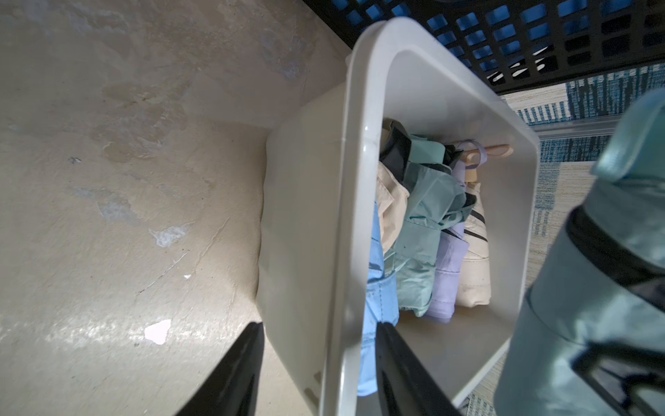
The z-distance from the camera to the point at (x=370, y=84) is 3.7 in.
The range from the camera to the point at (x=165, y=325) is 7.0 in.
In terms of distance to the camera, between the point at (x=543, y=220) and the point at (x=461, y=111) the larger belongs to the point at (x=543, y=220).
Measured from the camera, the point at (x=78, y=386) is 5.9 in away.
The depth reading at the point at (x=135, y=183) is 6.4 in.
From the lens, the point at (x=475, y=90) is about 5.7 in away.
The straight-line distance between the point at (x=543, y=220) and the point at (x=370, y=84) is 31.1 in.
